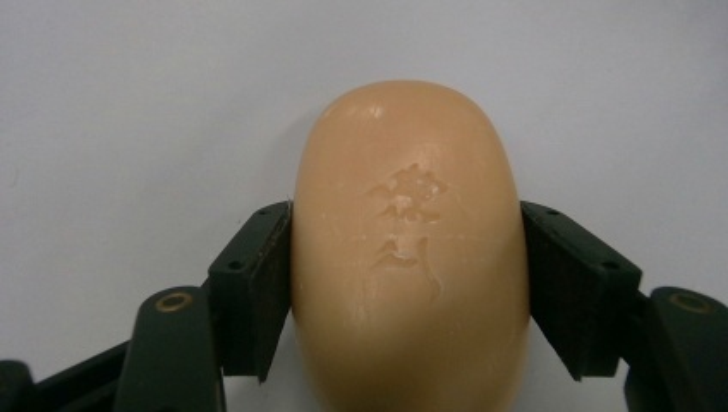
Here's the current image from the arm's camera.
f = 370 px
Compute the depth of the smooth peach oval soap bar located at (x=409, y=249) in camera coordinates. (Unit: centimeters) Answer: around 7.5 cm
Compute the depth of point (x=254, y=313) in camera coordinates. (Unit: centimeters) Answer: around 6.8 cm
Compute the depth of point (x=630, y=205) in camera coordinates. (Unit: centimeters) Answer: around 12.0 cm
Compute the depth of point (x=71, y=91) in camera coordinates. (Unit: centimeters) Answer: around 13.7 cm
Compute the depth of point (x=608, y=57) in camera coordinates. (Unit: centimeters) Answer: around 13.8 cm
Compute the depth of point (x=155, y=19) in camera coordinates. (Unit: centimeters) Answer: around 14.7 cm
